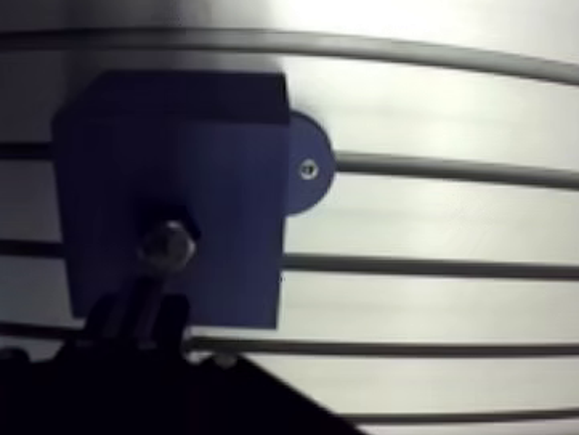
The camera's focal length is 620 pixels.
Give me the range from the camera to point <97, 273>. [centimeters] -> approximately 20.1 centimeters
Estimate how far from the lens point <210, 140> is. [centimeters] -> approximately 18.4 centimeters
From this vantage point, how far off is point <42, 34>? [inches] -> approximately 9.4 inches
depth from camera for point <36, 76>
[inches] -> approximately 9.4 inches
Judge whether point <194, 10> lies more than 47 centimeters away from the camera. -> no
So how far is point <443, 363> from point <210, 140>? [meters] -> approximately 0.195 meters
